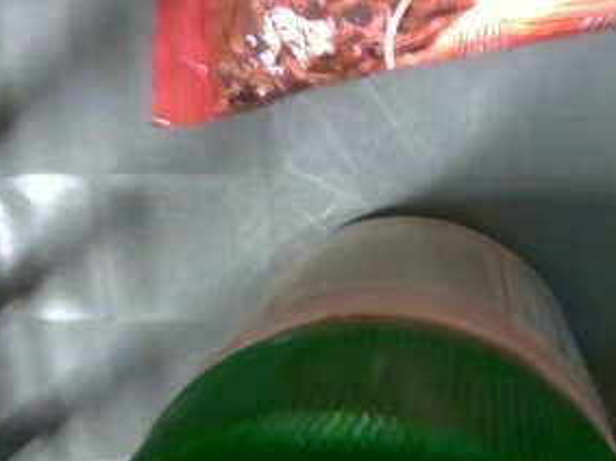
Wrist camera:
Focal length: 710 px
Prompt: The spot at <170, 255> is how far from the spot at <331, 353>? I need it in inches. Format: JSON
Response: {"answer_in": 3}

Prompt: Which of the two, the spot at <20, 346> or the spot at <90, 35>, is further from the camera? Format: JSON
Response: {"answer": "spot at <20, 346>"}

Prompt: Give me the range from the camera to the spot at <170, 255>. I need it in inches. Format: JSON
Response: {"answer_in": 6}

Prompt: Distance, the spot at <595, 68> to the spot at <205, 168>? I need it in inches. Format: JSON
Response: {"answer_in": 3}

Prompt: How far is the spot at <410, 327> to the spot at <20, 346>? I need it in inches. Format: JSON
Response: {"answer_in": 5}

